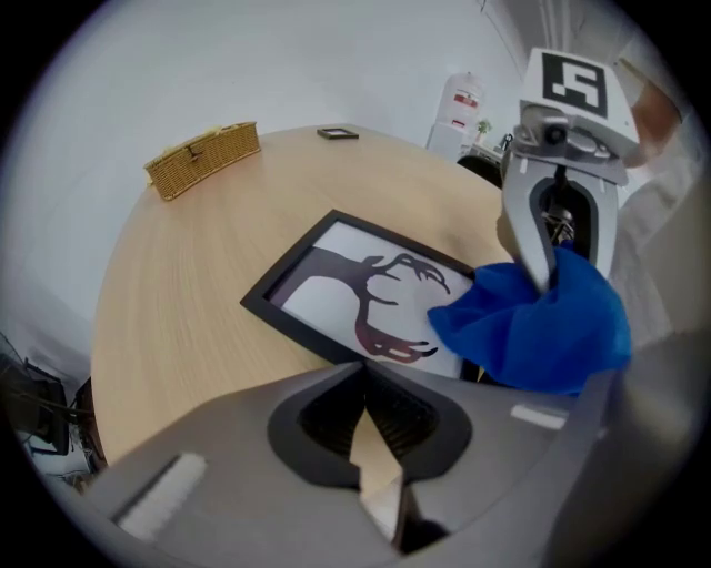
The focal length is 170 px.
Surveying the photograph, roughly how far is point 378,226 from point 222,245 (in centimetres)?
20.4

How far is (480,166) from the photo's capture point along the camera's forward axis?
1.977ft

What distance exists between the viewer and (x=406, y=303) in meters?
0.154

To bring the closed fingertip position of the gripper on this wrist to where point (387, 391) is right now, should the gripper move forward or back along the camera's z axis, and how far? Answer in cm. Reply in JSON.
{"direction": "back", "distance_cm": 3.3}

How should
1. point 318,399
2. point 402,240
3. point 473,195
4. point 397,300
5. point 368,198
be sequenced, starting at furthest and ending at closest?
point 473,195
point 368,198
point 402,240
point 397,300
point 318,399

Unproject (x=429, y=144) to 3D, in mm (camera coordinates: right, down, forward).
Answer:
(652, -1239, 1178)

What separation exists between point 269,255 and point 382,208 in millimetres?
178

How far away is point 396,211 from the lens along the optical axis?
245mm

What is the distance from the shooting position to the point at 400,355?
0.128 metres

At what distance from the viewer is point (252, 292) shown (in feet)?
0.475

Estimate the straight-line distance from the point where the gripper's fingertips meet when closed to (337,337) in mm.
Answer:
33

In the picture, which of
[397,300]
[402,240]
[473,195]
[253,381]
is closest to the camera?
[253,381]

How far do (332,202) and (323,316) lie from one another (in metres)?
0.184

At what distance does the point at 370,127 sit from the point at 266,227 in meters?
1.128

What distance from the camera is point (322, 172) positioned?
302 millimetres

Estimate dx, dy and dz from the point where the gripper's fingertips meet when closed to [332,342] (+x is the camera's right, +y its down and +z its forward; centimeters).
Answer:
(-2.7, -0.6, 1.9)

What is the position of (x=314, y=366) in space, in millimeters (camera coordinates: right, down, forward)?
(-33, 67, 123)

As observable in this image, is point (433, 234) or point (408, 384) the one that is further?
point (433, 234)

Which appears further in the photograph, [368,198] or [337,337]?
[368,198]

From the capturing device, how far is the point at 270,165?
317 mm

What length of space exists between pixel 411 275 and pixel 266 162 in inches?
16.94

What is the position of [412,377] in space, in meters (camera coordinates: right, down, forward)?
(0.029, 0.049, 0.077)

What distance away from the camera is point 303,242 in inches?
7.27

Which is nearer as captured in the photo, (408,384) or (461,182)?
(408,384)

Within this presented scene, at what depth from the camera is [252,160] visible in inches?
13.42

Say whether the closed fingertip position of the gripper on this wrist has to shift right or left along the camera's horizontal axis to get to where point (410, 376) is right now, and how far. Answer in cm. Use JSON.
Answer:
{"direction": "right", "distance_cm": 2.0}

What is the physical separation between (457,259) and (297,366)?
22.3 centimetres
